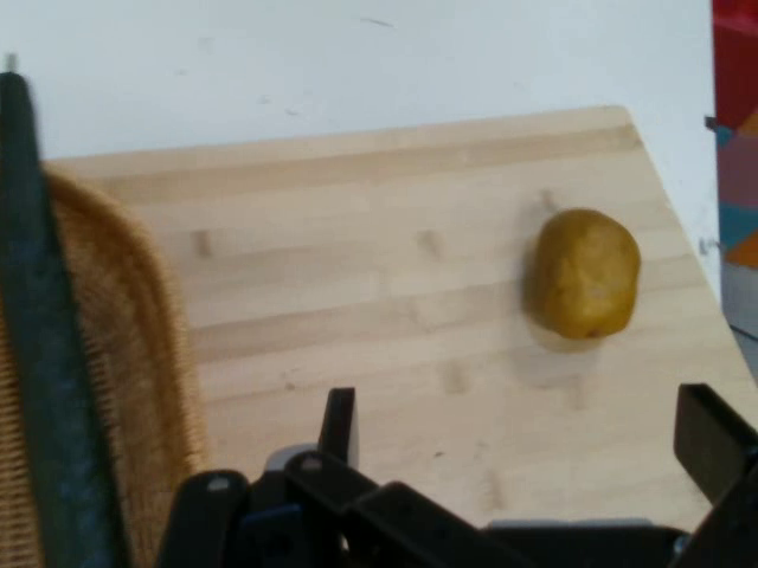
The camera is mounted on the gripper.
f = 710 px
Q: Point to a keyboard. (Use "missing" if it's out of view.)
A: missing
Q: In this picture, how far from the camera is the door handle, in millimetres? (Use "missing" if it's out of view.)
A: missing
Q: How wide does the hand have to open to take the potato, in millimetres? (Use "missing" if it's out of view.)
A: 79
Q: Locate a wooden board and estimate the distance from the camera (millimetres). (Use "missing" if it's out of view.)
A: (391, 297), 477 mm
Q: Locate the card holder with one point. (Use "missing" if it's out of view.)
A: missing
